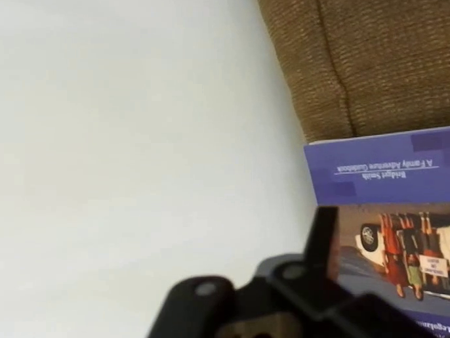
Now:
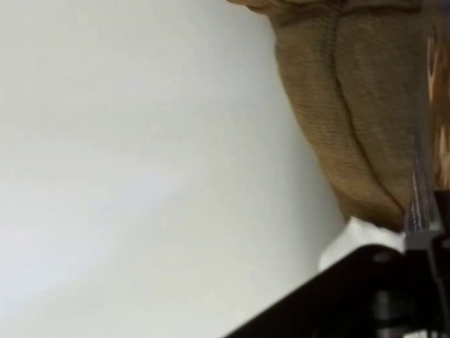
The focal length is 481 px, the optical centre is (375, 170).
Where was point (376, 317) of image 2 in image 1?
on the gripper
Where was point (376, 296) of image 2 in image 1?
on the gripper
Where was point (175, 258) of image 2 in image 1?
out of view
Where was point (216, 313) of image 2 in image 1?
out of view
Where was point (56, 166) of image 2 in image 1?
out of view
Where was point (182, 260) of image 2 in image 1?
out of view
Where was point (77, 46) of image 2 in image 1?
hidden
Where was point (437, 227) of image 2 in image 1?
on the gripper
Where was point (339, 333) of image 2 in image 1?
on the gripper
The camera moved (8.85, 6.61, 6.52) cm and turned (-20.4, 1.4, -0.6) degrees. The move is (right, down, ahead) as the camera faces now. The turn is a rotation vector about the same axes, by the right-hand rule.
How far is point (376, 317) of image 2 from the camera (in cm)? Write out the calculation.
Same point in image 1: it moves with the camera, so can't triangulate
Depth by eye ≈ 12.1 cm
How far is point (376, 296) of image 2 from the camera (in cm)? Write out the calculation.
Same point in image 1: it moves with the camera, so can't triangulate
Depth by eye ≈ 11.3 cm
